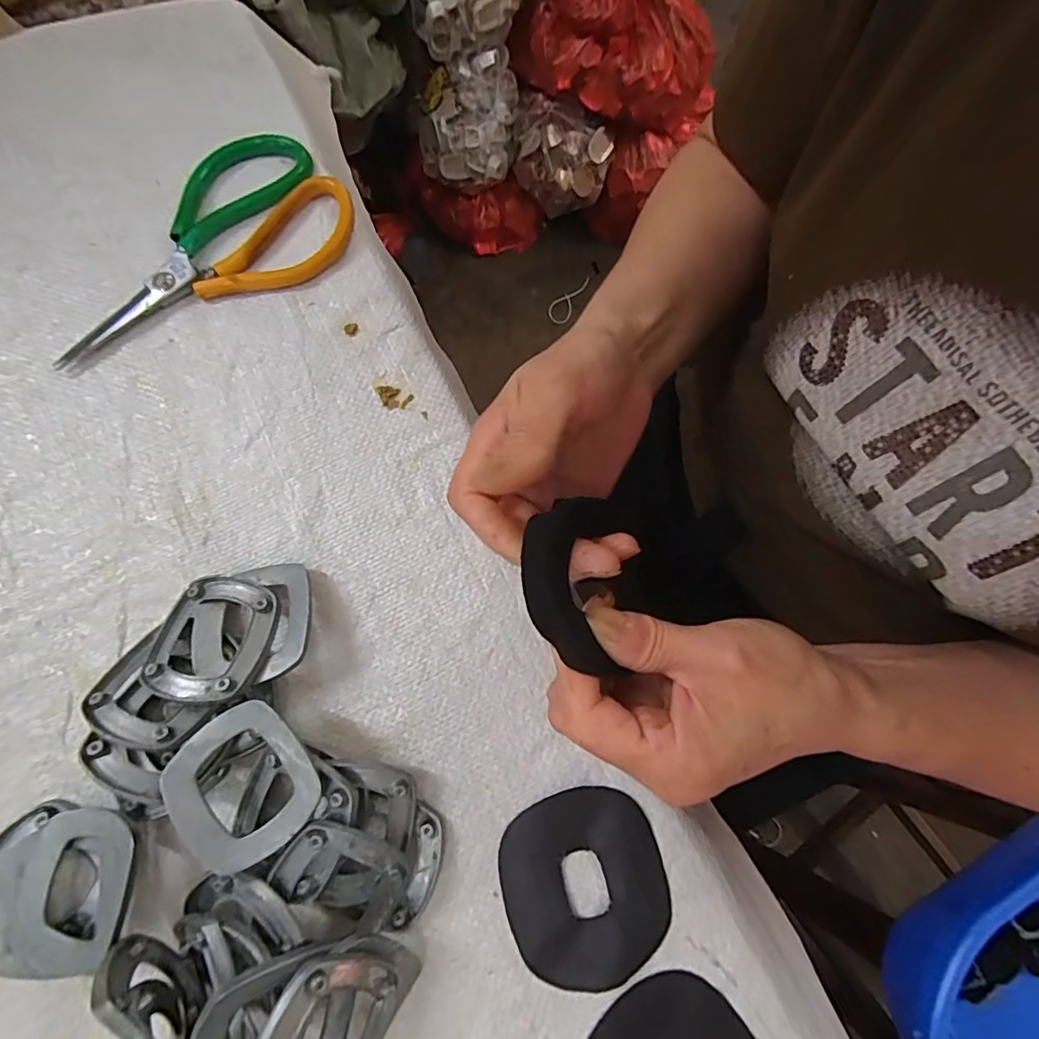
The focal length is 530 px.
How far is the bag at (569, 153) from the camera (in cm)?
104.6
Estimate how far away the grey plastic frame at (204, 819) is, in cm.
23.2
